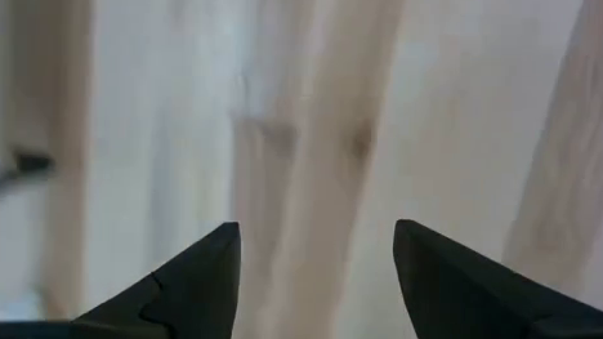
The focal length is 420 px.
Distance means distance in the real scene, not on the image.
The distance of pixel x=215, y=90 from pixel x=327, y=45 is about 7 cm.
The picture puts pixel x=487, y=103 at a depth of 23 cm.
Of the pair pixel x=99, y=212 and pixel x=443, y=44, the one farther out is pixel x=99, y=212.
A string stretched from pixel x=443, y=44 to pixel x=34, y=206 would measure 28 cm.
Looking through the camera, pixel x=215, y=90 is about 24 cm away.
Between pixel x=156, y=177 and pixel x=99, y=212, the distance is 5 cm.
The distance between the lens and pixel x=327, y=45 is 23 cm.
